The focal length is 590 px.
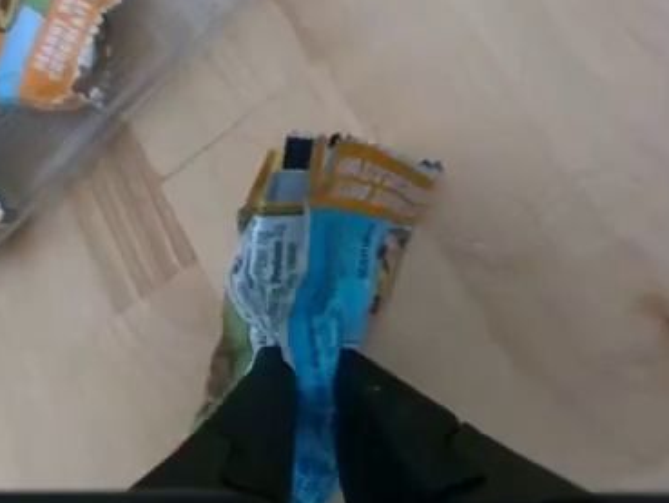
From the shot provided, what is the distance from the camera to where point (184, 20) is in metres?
0.134

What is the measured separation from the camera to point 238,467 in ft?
0.202

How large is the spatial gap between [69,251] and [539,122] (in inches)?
4.35

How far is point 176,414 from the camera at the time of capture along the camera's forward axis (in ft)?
0.441

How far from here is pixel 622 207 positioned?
0.110 meters

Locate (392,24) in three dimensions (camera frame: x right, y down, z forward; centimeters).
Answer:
(1.1, -4.5, 12.1)

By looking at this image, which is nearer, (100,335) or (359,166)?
(359,166)

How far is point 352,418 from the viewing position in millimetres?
89

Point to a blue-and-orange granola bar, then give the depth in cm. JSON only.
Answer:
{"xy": [316, 267], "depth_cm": 10.2}

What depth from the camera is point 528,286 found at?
0.114m

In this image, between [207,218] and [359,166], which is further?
[207,218]

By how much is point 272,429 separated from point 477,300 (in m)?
0.057

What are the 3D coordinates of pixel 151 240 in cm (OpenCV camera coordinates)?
(-4.4, -0.3, 13.6)

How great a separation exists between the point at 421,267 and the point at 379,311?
12mm

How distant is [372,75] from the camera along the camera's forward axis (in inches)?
4.82

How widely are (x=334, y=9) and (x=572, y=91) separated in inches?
1.92

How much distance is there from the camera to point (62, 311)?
0.144m
